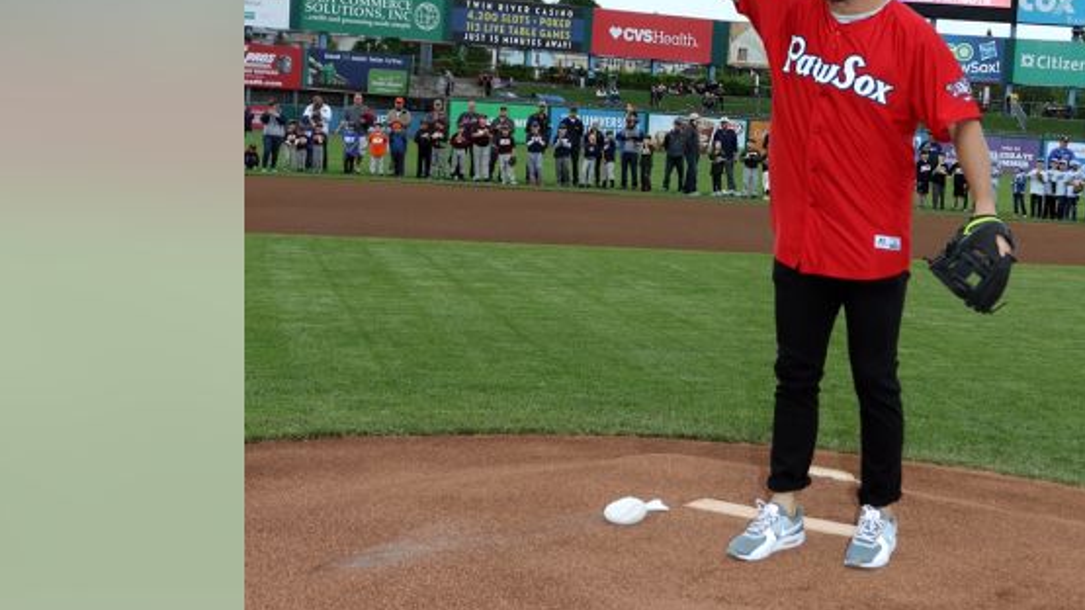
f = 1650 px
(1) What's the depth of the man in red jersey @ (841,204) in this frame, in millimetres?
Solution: 4387 millimetres
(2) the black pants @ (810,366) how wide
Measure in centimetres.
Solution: 33.1 centimetres
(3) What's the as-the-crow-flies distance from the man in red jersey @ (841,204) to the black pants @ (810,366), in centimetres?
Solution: 48.8 centimetres
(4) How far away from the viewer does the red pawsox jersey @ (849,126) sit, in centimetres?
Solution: 437.5 centimetres
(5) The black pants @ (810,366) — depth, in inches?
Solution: 180.2 inches
